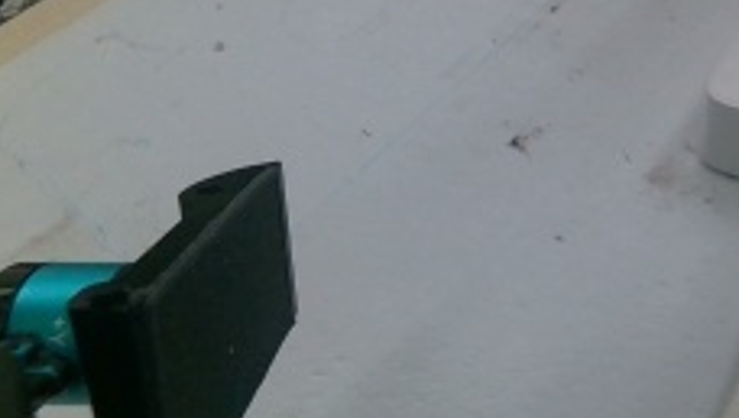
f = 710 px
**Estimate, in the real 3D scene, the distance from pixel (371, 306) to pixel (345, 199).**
46 millimeters

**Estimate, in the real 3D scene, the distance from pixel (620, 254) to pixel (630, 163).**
36 millimeters

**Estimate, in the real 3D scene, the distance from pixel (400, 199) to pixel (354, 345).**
55 millimeters

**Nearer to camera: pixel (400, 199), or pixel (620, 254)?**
Pixel (620, 254)

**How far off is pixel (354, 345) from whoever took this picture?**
211 millimeters

